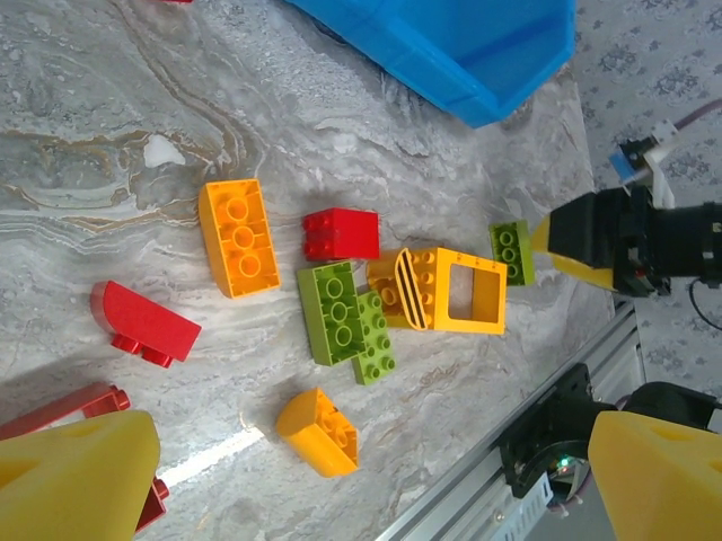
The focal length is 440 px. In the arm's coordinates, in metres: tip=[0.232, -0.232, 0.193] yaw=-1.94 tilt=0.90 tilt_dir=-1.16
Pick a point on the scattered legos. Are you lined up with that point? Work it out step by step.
Scattered legos: pixel (337, 311)
Going straight down, the gripper lands at: (141, 373)
Offset right in the image ≈ 0.114 m
Offset up in the image ≈ 0.035 m
Image right, in the arm's axes = (cos(yaw), sin(yaw)) = (cos(-1.94), sin(-1.94)) = (-0.361, -0.933)
Image up, in the arm's axes = (-sin(yaw), cos(yaw)) = (0.933, -0.361)
Move = offset right × image right + offset up × image up = 0.114 × (-0.361, -0.933) + 0.035 × (0.933, -0.361) = (-0.008, -0.119) m
New position = tip + move = (0.232, -0.232) + (-0.008, -0.119) = (0.224, -0.351) m
Length of the move = √((-0.008)² + (-0.119)²) = 0.119 m
Lined up (within 0.02 m)? 0.119 ≥ 0.02, so no
